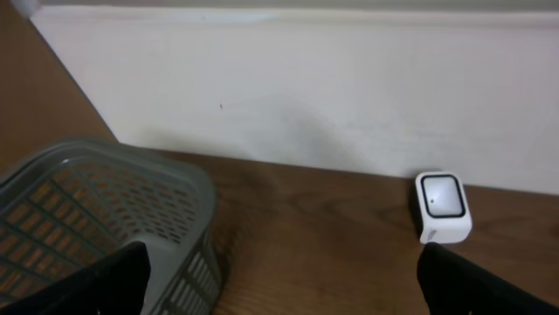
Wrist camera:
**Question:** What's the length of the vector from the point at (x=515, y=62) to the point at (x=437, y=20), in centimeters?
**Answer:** 14.2 centimeters

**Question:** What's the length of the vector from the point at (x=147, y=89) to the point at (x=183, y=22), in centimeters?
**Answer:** 20.8 centimeters

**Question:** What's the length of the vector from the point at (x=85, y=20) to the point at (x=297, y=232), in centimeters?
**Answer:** 58.3 centimeters

